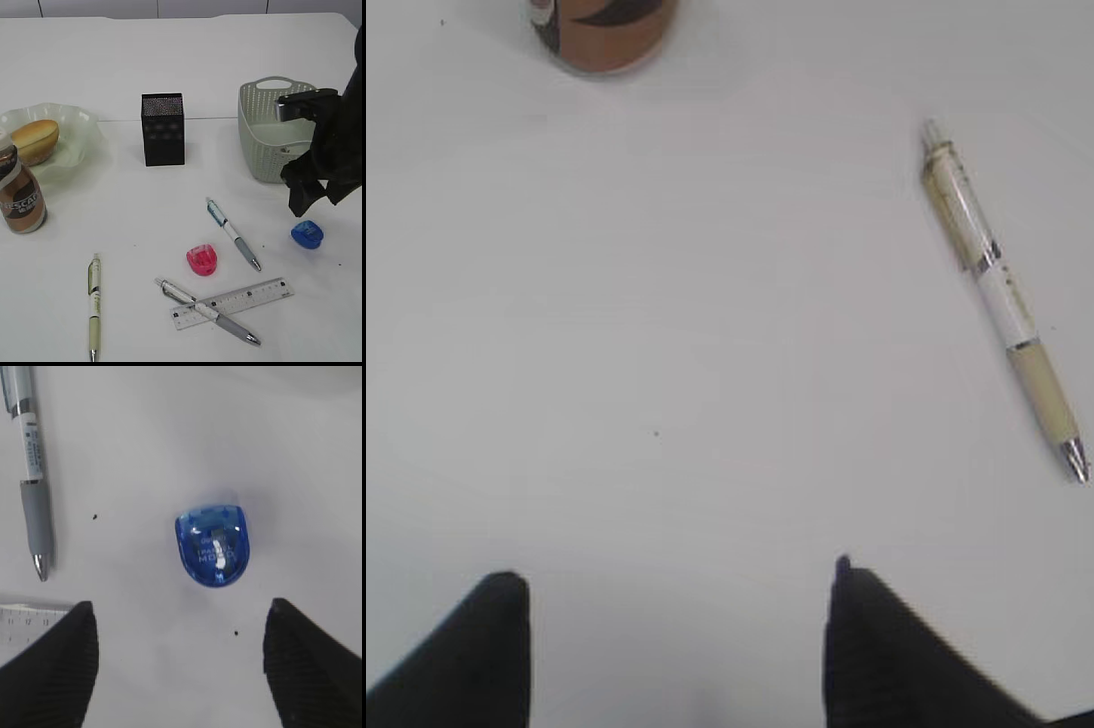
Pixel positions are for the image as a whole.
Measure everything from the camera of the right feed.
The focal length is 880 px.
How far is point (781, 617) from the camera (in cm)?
31.4
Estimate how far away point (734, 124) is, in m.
0.345
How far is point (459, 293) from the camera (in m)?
0.325
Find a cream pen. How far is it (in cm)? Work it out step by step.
Position in the image: (1003, 305)
Endpoints: (925, 135), (1083, 483)
Size in pixels = √((1083 − 925)² + (483 − 135)²) = 382 px
Physical size ≈ 14.5 cm
Depth = focal length × physical size / size in pixels = 880 × 14.5 / 382 = 33.4 cm
